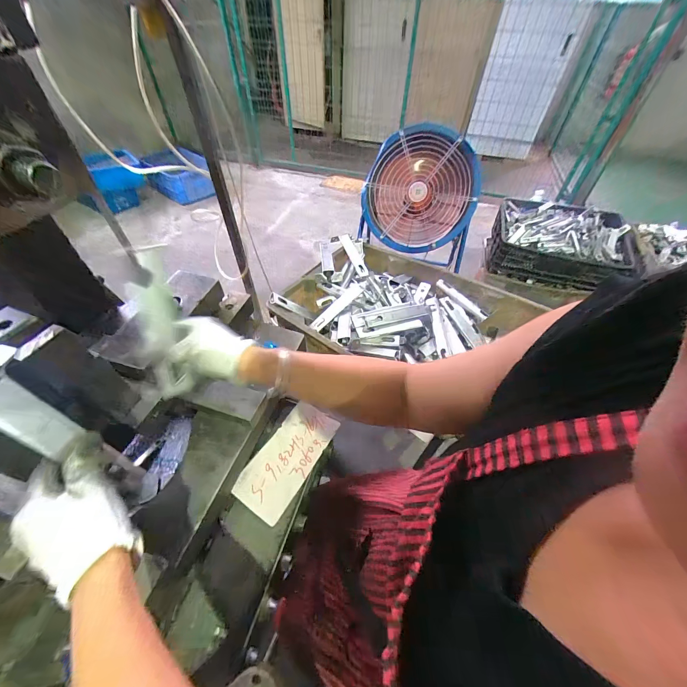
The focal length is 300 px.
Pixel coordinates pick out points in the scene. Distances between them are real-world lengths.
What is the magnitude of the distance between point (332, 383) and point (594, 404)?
0.24 m

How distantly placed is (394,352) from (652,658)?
563 mm

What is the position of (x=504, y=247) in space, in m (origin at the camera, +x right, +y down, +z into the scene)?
(0.779, -0.464, 1.447)

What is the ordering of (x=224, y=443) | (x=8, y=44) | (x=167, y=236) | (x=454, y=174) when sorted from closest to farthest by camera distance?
(x=8, y=44) → (x=224, y=443) → (x=454, y=174) → (x=167, y=236)

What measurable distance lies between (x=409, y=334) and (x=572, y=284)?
1283mm

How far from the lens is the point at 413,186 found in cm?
115.5

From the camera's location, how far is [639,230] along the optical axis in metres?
1.43

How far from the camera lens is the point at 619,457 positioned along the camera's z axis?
0.14m

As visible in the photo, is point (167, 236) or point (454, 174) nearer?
point (454, 174)

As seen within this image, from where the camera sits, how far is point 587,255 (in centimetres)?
137.2

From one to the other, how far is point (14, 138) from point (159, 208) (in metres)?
2.65

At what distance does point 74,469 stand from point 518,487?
0.35 metres

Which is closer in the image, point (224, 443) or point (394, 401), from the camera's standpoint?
point (394, 401)

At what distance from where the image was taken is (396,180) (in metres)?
1.25

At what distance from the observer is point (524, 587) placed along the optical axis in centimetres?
14.9

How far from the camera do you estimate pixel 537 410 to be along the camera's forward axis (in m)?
0.18

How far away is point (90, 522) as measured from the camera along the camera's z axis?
24.4 centimetres

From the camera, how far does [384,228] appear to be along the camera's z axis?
124.5 centimetres

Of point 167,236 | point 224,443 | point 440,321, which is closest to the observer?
point 224,443

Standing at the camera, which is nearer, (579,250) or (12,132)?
(12,132)

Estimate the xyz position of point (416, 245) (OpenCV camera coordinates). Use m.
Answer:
(0.331, -0.444, 1.354)

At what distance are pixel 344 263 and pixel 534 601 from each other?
79.3 centimetres

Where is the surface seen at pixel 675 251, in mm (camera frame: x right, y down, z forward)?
(1506, -416, 1353)
